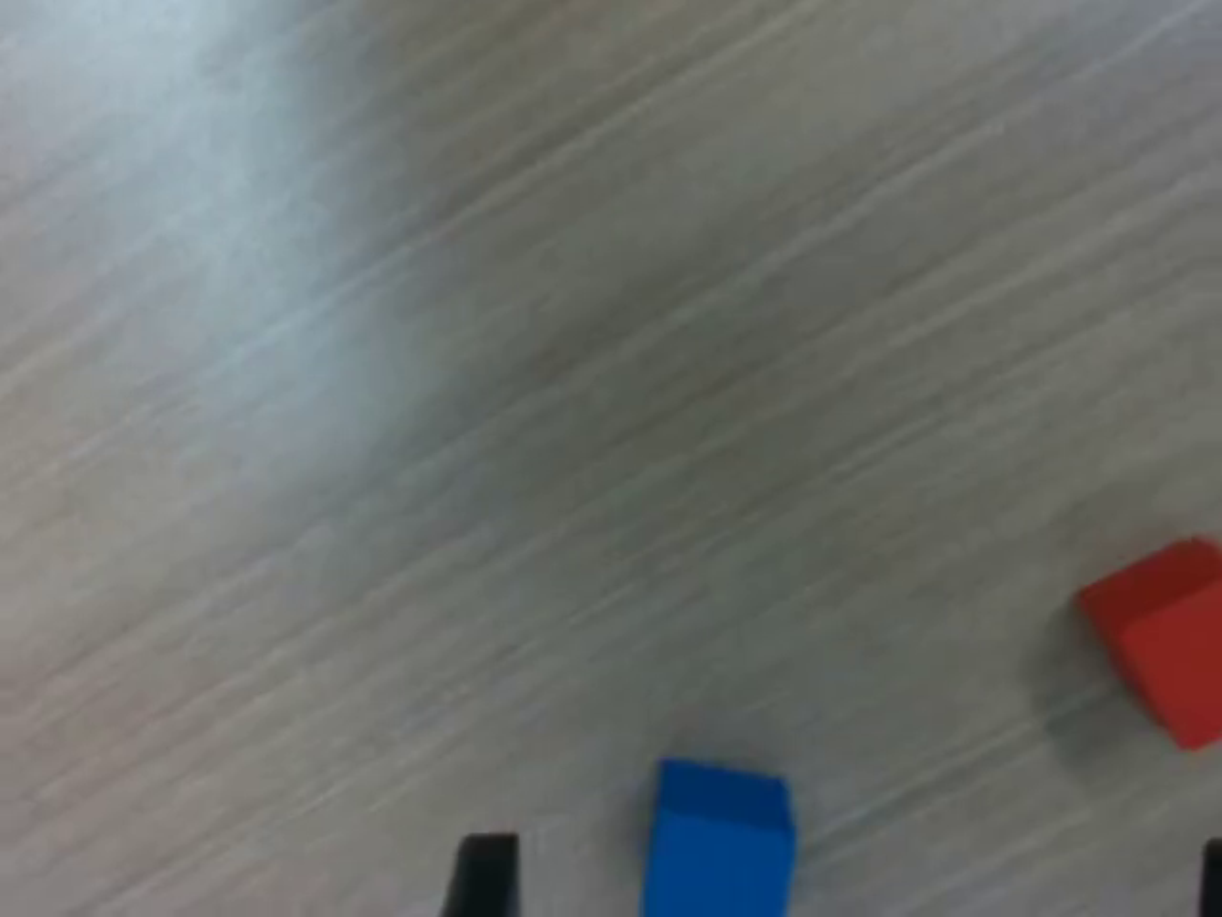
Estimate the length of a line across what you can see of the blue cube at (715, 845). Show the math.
Actual size ~ 2.5 cm
Endpoints: (653, 837), (795, 856)
Apparent size = sqrt((795 - 653)**2 + (856 - 837)**2) = 143 px
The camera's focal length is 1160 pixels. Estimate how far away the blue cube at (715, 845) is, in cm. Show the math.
Depth = focal length * actual size / apparent size = 1160 * 2.5 / 143 = 20.3 cm
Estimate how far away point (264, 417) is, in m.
0.230
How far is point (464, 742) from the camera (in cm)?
23.6
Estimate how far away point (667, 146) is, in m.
0.217
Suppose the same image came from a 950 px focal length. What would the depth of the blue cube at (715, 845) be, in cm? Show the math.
Depth = focal length * actual size / apparent size = 950 * 2.5 / 143 = 16.6 cm
